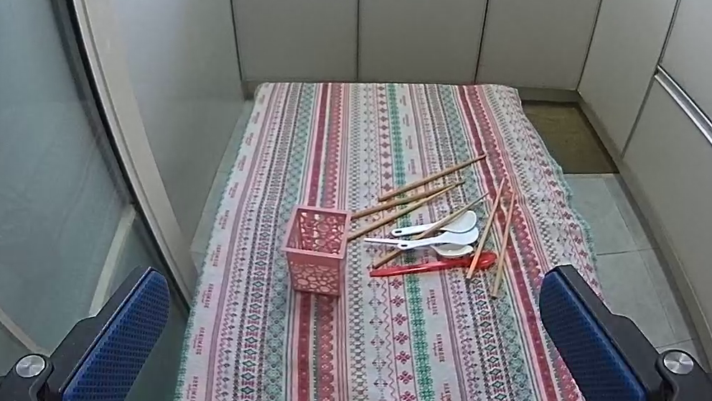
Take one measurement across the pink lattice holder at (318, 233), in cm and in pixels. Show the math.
True size ≈ 11.9 cm
Opposite edges: (312, 293), (319, 207)
Apparent size = √((319 - 312)² + (293 - 207)²) = 86 px
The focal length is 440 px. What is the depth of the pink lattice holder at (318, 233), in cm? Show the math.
Distance = focal length × true size / apparent size = 440 × 11.9 / 86 = 60.9 cm
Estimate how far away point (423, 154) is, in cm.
83.2
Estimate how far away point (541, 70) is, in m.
1.454
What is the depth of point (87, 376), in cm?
7.0
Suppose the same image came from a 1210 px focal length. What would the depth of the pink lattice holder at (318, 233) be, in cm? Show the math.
Distance = focal length × true size / apparent size = 1210 × 11.9 / 86 = 167.4 cm
